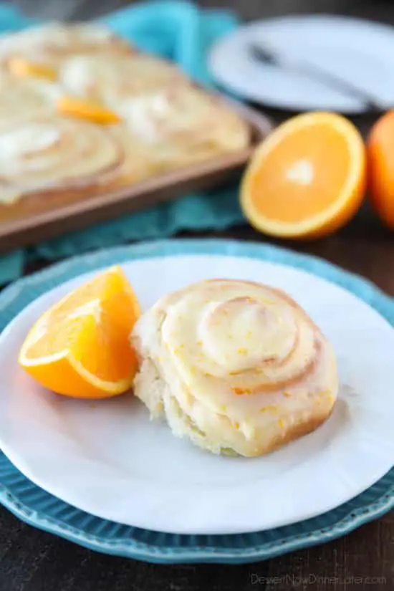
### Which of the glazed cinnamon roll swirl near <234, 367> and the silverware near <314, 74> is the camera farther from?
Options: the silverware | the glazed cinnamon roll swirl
the silverware

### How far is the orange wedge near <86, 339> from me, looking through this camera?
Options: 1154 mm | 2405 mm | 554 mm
554 mm

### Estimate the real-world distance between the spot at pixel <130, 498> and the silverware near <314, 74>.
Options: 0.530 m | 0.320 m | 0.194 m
0.530 m

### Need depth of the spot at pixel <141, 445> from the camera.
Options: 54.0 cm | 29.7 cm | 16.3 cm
54.0 cm

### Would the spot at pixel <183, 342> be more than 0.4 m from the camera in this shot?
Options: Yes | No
Yes

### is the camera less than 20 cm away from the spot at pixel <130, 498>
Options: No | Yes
No

